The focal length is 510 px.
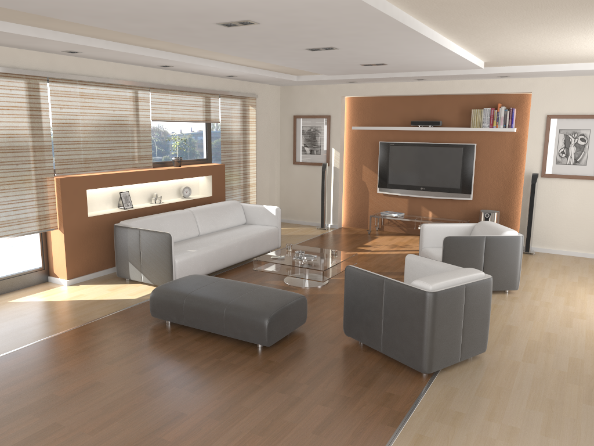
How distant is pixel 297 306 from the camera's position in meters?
4.41

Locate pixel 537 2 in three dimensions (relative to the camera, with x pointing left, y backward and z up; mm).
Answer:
(-1566, -3351, 1438)

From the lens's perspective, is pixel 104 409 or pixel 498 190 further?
pixel 498 190

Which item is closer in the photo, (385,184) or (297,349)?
(297,349)

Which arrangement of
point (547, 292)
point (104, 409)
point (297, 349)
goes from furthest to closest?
point (547, 292)
point (297, 349)
point (104, 409)

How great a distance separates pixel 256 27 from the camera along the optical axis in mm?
3874

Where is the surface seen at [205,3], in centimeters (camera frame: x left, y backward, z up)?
(56, -316, 135)

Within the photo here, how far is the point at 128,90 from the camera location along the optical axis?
250 inches

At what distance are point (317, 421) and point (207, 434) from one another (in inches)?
26.2

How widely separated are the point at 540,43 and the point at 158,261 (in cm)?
444

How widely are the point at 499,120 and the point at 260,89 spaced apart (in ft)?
12.8

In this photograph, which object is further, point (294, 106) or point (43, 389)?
point (294, 106)

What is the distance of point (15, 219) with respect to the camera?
17.2 feet

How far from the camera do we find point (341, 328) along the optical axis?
4.62m

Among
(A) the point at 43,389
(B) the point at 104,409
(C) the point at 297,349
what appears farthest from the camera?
(C) the point at 297,349

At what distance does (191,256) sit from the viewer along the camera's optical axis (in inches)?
226

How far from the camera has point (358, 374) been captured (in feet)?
12.4

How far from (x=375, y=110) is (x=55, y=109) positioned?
17.0ft

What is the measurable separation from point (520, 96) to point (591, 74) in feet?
3.46

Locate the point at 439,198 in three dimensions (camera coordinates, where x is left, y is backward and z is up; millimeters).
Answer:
(-2355, -8507, 398)

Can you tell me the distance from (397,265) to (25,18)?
16.2ft

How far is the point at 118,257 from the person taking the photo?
5.88 m

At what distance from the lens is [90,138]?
594 cm
